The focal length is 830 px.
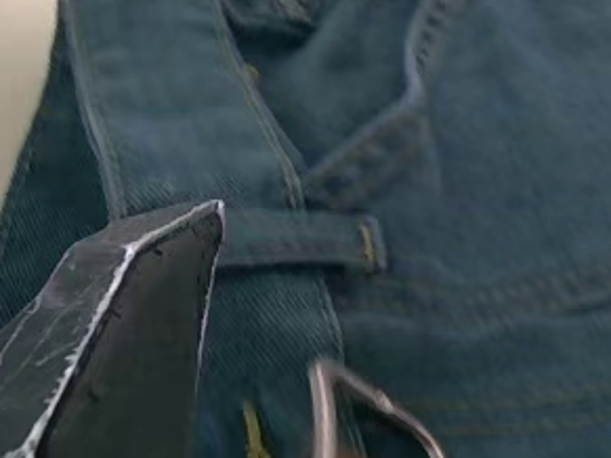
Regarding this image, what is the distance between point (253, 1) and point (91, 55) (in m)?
0.051

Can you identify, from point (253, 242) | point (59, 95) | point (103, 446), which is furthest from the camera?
point (59, 95)

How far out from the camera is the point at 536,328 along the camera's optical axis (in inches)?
7.71

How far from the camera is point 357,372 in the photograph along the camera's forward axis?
17.7 cm

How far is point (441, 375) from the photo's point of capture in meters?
0.186

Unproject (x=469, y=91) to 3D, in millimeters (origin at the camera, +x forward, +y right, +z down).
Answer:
(238, 48, -40)

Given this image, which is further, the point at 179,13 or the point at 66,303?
the point at 179,13

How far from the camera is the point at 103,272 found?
7.8cm

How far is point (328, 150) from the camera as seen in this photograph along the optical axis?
21.0 cm

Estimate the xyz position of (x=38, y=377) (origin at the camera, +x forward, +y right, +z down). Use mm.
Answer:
(68, -20, 11)

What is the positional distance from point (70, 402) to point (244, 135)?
5.19 inches

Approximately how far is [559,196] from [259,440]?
0.108m

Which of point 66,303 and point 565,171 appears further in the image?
point 565,171

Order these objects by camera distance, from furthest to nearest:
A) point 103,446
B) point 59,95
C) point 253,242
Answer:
point 59,95 → point 253,242 → point 103,446

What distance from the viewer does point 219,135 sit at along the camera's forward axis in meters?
0.193

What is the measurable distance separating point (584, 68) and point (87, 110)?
147 mm

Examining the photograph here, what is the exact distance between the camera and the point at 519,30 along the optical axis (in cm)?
25.4

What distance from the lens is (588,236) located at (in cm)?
21.2

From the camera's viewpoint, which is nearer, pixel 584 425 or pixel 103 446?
pixel 103 446

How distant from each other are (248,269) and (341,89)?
7.3 centimetres

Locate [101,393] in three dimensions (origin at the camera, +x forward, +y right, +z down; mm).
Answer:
(71, -16, 13)

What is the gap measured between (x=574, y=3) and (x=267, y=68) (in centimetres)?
11.1

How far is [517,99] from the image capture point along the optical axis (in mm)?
237
